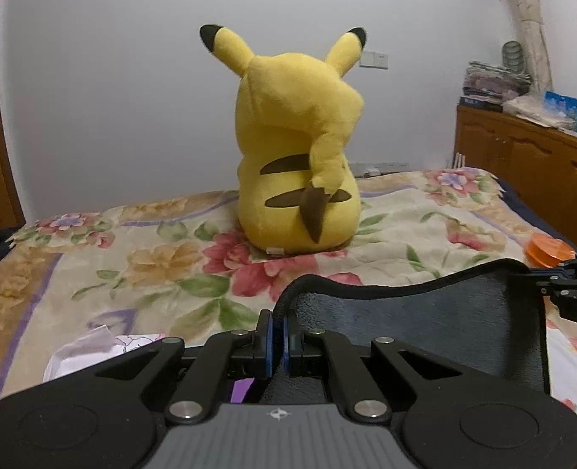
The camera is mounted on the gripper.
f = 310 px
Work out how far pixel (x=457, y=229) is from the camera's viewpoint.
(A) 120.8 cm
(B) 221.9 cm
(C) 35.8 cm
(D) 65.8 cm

D

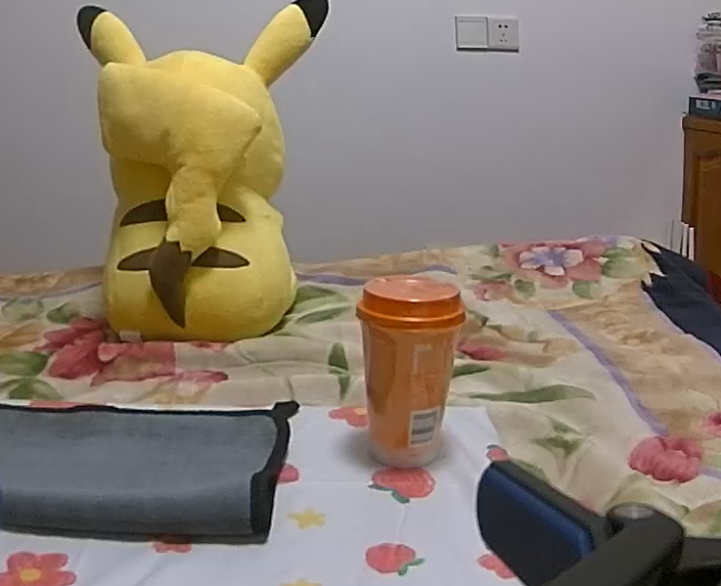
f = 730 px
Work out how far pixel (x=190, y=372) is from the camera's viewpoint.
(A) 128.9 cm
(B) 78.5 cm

B

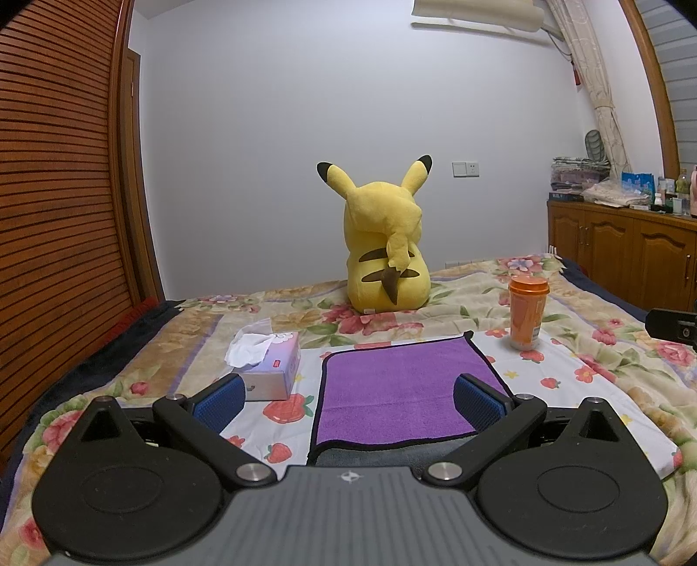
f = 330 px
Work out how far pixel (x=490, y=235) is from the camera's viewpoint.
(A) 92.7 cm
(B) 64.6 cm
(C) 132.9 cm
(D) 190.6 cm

D

